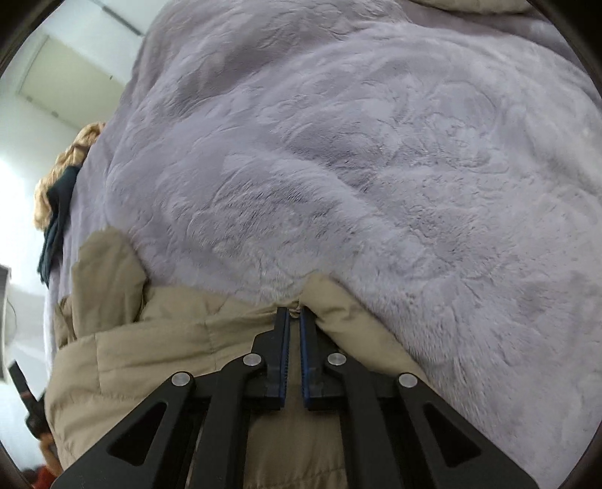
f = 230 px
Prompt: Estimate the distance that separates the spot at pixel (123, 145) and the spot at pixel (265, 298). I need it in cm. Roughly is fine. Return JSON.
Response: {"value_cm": 27}

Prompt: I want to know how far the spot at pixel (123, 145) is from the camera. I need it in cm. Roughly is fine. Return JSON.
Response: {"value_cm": 21}

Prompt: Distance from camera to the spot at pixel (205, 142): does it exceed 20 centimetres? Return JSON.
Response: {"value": false}

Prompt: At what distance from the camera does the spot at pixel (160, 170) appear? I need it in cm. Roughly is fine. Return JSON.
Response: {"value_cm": 16}

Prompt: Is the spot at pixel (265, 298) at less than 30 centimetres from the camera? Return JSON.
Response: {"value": true}

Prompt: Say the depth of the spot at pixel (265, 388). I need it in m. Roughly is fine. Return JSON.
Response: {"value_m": 0.07}

